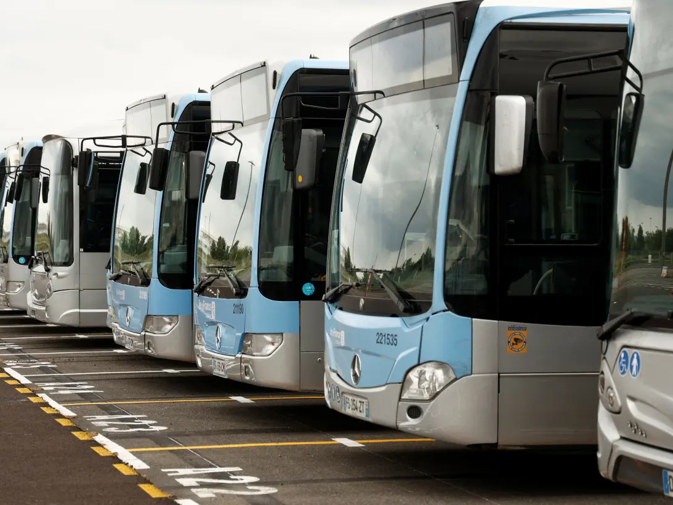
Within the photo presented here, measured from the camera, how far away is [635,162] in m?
6.22

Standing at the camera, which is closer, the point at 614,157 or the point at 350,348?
the point at 614,157

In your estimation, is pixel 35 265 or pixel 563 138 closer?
pixel 563 138

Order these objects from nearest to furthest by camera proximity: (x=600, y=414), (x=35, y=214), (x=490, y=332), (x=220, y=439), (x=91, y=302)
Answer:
(x=600, y=414) < (x=490, y=332) < (x=220, y=439) < (x=91, y=302) < (x=35, y=214)

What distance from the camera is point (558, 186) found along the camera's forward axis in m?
7.63

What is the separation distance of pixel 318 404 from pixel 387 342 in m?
4.97

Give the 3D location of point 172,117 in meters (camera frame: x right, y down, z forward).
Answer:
(-1.97, -1.61, 14.36)

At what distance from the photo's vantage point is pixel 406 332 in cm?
771

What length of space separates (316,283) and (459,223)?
3338 mm

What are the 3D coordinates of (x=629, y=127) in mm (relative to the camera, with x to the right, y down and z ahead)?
(1533, -655, 6296)

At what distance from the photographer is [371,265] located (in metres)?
8.22

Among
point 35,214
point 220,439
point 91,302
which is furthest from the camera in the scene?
point 35,214

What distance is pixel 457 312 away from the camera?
747cm

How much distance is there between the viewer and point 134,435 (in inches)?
407

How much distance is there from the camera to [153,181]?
13021 mm

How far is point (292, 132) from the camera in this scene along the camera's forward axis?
940 centimetres

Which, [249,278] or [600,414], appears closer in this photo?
[600,414]

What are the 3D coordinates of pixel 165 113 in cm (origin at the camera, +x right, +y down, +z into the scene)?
(-207, -168, 1450)

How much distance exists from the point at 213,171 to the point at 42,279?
8086 millimetres

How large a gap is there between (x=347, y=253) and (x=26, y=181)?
53.3 ft

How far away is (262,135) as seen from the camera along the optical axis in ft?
36.1

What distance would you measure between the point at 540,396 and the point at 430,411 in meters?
0.70

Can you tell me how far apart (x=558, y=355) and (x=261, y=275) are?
3849 millimetres
